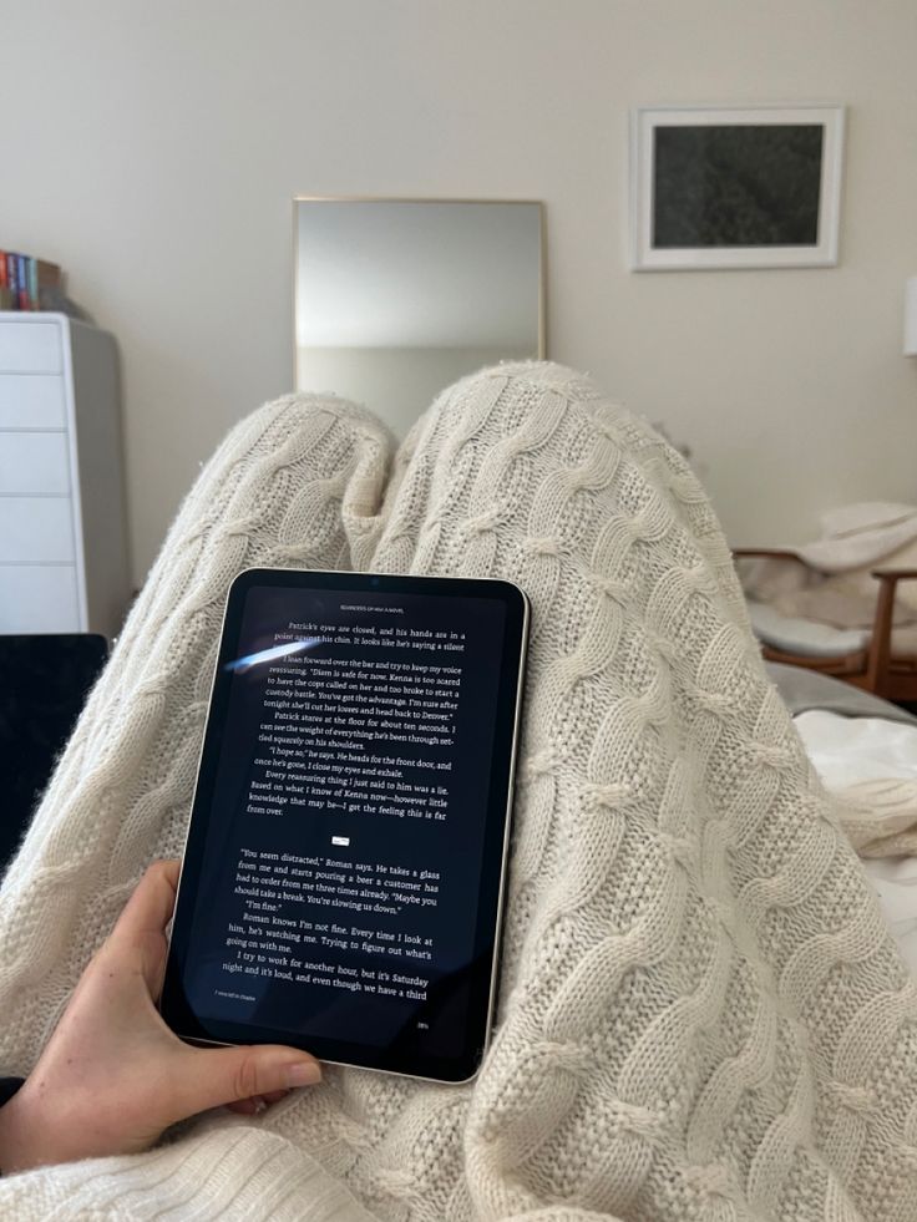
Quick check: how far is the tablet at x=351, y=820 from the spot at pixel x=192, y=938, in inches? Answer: ~3.0 in.
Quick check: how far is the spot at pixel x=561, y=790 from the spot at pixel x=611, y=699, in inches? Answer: ~1.6 in.
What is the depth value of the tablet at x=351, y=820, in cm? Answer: ~46.8 cm.
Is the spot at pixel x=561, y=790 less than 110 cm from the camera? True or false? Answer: True.
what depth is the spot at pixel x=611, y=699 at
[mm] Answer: ~466 mm.
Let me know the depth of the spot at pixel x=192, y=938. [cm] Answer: ~46.9 cm.
